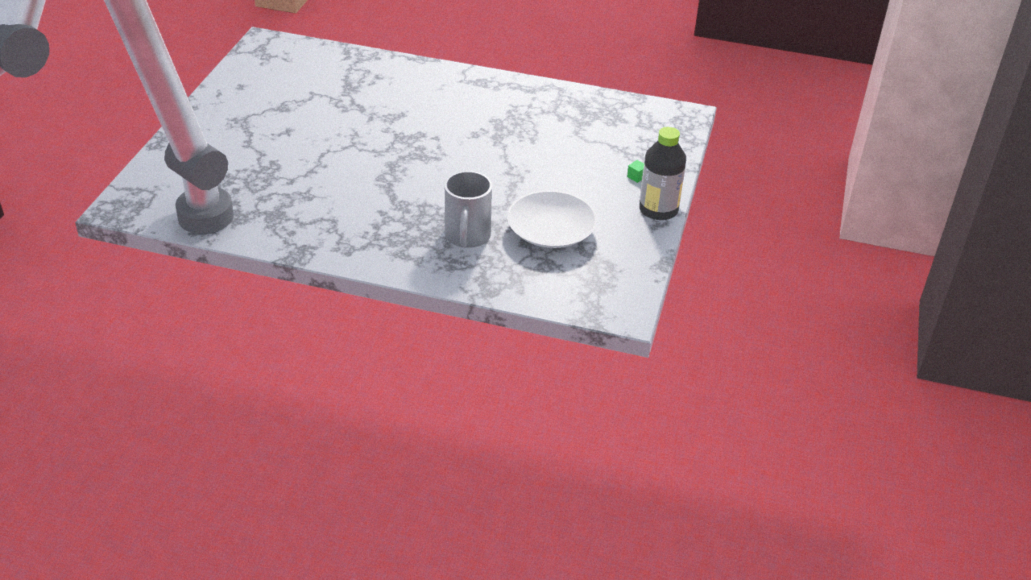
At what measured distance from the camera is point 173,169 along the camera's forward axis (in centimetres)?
167.8

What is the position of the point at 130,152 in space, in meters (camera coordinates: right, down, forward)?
(-1.074, -0.383, 3.369)

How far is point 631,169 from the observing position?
1845 mm

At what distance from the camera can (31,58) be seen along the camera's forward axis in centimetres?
137.1

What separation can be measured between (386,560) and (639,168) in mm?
994

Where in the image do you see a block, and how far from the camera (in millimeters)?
[635, 171], 1840 millimeters

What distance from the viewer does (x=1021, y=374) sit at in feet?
8.87

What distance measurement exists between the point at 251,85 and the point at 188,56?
187.4cm

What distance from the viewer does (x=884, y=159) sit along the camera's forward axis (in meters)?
2.99

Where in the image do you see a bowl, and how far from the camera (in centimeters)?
(552, 218), 177.0 centimeters

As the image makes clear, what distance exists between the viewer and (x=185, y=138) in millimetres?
1619

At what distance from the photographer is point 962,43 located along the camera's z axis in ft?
9.01

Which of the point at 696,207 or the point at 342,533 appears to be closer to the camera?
the point at 342,533

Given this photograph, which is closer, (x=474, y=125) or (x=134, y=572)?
(x=474, y=125)

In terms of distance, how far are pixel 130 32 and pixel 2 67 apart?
0.18 metres

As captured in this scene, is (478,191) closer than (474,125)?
Yes

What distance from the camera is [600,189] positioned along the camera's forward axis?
72.21 inches

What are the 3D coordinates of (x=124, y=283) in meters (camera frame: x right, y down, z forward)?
(-0.958, -0.017, 2.957)

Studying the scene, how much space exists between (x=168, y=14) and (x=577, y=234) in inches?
104.94
